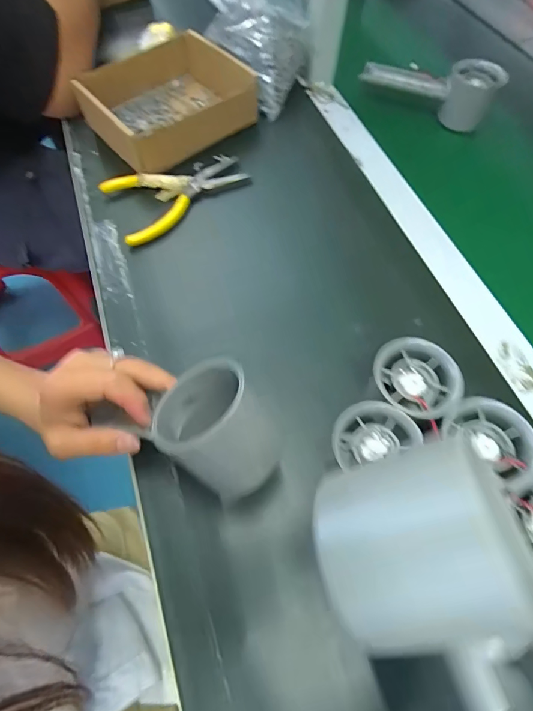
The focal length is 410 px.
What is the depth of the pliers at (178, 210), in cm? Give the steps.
Edge pixels: (124, 237), (249, 175)
True size across the view: about 14.7 cm
Apparent size = sqrt((249 - 124)^2 + (237 - 175)^2) = 140 px
Depth = focal length * true size / apparent size = 410 * 14.7 / 140 = 43.0 cm
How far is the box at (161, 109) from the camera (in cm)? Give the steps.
Edge pixels: (101, 139), (242, 62)
True size across the view: about 18.4 cm
Apparent size = sqrt((242 - 101)^2 + (139 - 62)^2) = 161 px
Depth = focal length * true size / apparent size = 410 * 18.4 / 161 = 46.9 cm
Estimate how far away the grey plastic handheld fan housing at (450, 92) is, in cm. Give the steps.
Edge pixels: (366, 63), (478, 125)
True size across the view: about 15.5 cm
Apparent size = sqrt((478 - 366)^2 + (125 - 63)^2) = 128 px
Depth = focal length * true size / apparent size = 410 * 15.5 / 128 = 49.6 cm
